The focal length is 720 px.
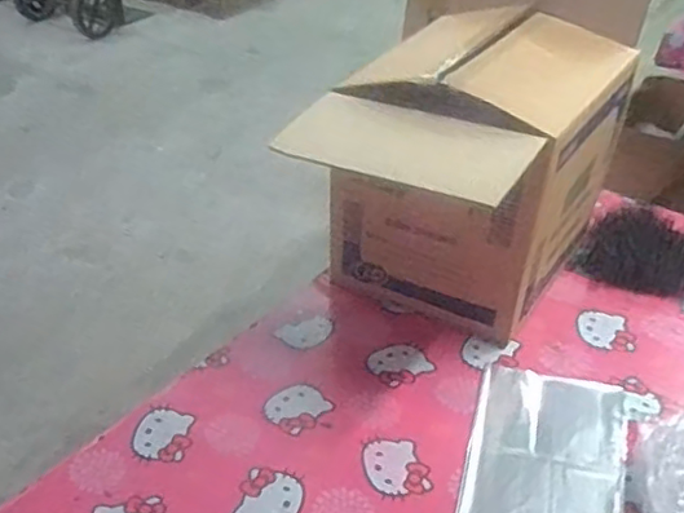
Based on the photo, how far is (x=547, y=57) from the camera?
3.195 ft

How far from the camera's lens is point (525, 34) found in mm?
1020

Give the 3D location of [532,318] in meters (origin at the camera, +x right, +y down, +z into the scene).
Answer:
(0.267, 0.093, 1.056)

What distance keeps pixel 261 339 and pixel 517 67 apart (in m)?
0.47

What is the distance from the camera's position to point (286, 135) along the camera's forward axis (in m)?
0.87

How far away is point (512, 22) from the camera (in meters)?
1.05

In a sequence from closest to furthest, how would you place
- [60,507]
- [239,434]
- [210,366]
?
[60,507], [239,434], [210,366]

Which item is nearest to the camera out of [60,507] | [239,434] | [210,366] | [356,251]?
[60,507]

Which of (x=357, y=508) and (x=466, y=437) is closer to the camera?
(x=357, y=508)

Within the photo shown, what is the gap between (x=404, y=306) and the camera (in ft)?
3.47

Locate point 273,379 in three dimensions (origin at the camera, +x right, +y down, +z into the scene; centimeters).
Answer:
(-9.2, 16.5, 94.5)

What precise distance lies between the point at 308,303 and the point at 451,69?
38.7 centimetres

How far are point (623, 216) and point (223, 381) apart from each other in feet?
2.31

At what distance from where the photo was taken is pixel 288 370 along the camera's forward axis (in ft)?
3.17

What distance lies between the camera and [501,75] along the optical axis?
908 mm

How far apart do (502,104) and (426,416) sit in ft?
1.23

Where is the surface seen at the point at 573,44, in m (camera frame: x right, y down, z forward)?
(0.295, -0.267, 1.021)

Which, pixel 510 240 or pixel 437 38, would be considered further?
pixel 437 38

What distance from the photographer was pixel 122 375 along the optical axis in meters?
2.34

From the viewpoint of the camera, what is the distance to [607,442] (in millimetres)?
869

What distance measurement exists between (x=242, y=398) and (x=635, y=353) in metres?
0.54

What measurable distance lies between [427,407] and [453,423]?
3.9 centimetres
